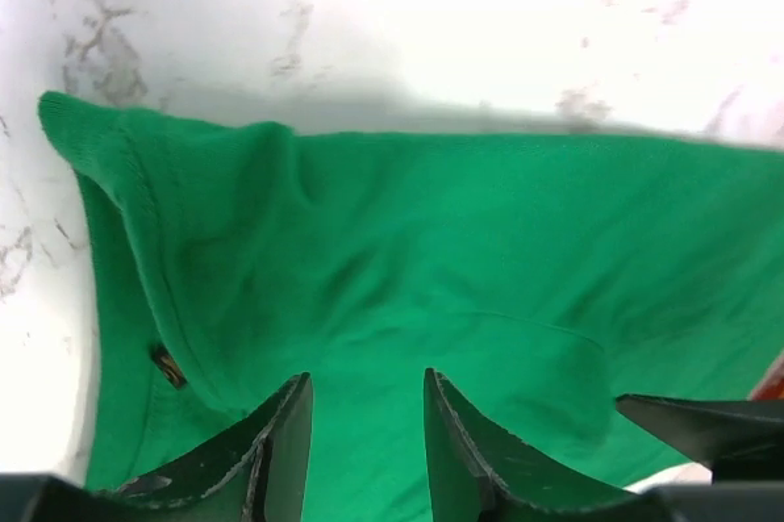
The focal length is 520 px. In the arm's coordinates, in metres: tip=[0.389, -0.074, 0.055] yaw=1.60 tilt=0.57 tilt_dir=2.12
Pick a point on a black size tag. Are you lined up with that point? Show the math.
Black size tag: pixel (162, 358)
Where the gripper would land: (312, 318)
Gap right in the image ≈ -0.049 m
Gap up in the image ≈ -0.001 m
Image right, in the arm's axes = (cos(yaw), sin(yaw)) = (cos(1.60), sin(1.60)) = (-0.029, 1.000)
Image up, in the arm's axes = (-sin(yaw), cos(yaw)) = (-1.000, -0.029)
Move = gap right × image right + gap up × image up = -0.049 × (-0.029, 1.000) + (-0.001) × (-1.000, -0.029) = (0.002, -0.049) m
New position = tip + move = (0.389, -0.074) + (0.002, -0.049) = (0.391, -0.123) m
Length of the move = √(0.002² + (-0.049)²) = 0.049 m
Lined up (within 0.02 m)? 0.049 ≥ 0.02, so no
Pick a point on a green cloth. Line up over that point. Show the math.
Green cloth: pixel (566, 272)
Where the gripper would land: (312, 318)
Gap right in the image ≈ 0.127 m
Gap up in the image ≈ -0.019 m (measured parallel to the ground, though from here the point appears above the landing spot)
Image right, in the arm's axes = (cos(yaw), sin(yaw)) = (cos(1.60), sin(1.60)) = (-0.029, 1.000)
Image up, in the arm's axes = (-sin(yaw), cos(yaw)) = (-1.000, -0.029)
Move = gap right × image right + gap up × image up = 0.127 × (-0.029, 1.000) + (-0.019) × (-1.000, -0.029) = (0.015, 0.128) m
New position = tip + move = (0.389, -0.074) + (0.015, 0.128) = (0.404, 0.054) m
Length of the move = √(0.015² + 0.128²) = 0.129 m
Lined up before moving (within 0.02 m)? 0.129 ≥ 0.02, so no
